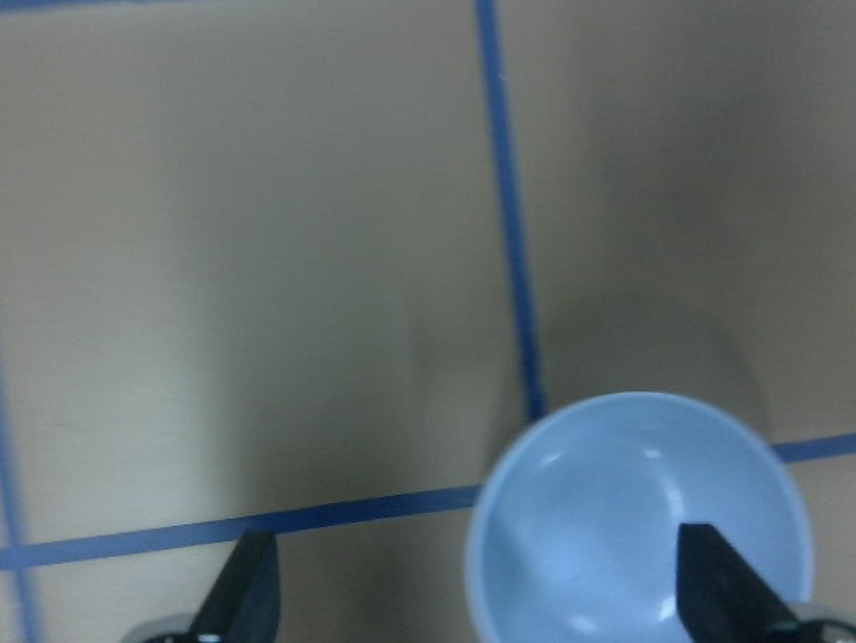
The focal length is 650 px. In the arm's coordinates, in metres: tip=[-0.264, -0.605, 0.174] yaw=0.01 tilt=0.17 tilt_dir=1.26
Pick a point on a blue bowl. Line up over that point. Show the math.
Blue bowl: at (582, 508)
Spot straight below the gripper: (431, 435)
Offset right in the picture: about 0.077 m
Offset up in the picture: about -0.038 m
Picture right, in the arm's axes = (cos(yaw), sin(yaw)) = (cos(0.01), sin(0.01)) = (1.000, 0.010)
Picture up, in the arm's axes = (-sin(yaw), cos(yaw)) = (-0.010, 1.000)
Move = offset right * picture right + offset up * picture up = 0.077 * (1.000, 0.010) + (-0.038) * (-0.010, 1.000) = (0.077, -0.037) m
Goal = tip + move = (-0.264, -0.605) + (0.077, -0.037) = (-0.187, -0.642) m
Distance to move = sqrt(0.077^2 + (-0.037)^2) = 0.085 m
Lined up already (within 0.02 m)? 0.085 >= 0.02, so no
